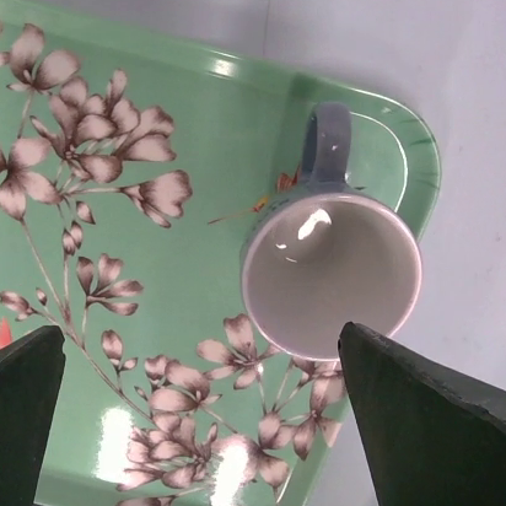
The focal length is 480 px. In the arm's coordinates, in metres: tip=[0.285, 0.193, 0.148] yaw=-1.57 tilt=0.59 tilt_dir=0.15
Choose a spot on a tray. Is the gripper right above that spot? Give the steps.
Tray: pixel (194, 435)
Spot straight below the gripper: (225, 241)
Error right in the picture: about -0.020 m
Error up in the picture: about -0.134 m
Picture right, in the arm's axes = (cos(yaw), sin(yaw)) = (cos(-1.57), sin(-1.57)) = (0.001, -1.000)
Picture up, in the arm's axes = (-sin(yaw), cos(yaw)) = (1.000, 0.001)
Move = error right * picture right + error up * picture up = -0.020 * (0.001, -1.000) + (-0.134) * (1.000, 0.001) = (-0.134, 0.020) m
Goal = tip + move = (0.285, 0.193) + (-0.134, 0.020) = (0.151, 0.213) m
Distance to move = sqrt((-0.134)^2 + 0.020^2) = 0.135 m
Lined up (within 0.02 m)? 0.135 >= 0.02, so no
